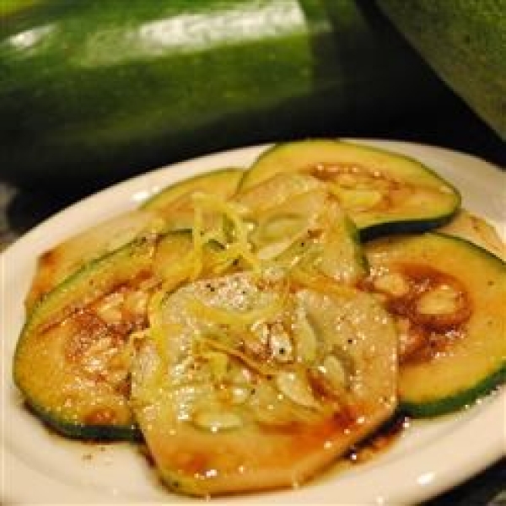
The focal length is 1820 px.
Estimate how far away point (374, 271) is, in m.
0.44
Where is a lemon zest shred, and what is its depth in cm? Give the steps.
Pixel: (240, 357)
Opposite edges: (199, 337), (275, 374)
Apparent size = sqrt((275 - 199)^2 + (374 - 337)^2) = 85 px
Actual size: about 1.9 cm
Depth = focal length * actual size / apparent size = 1820 * 1.9 / 85 = 40.7 cm
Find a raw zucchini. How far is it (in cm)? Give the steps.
Pixel: (261, 381)
Opposite edges: (139, 422), (395, 336)
Apparent size = sqrt((395 - 139)^2 + (422 - 336)^2) = 270 px
Actual size: about 6.0 cm
Depth = focal length * actual size / apparent size = 1820 * 6.0 / 270 = 40.4 cm
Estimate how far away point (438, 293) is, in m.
0.43
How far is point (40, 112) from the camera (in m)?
0.56
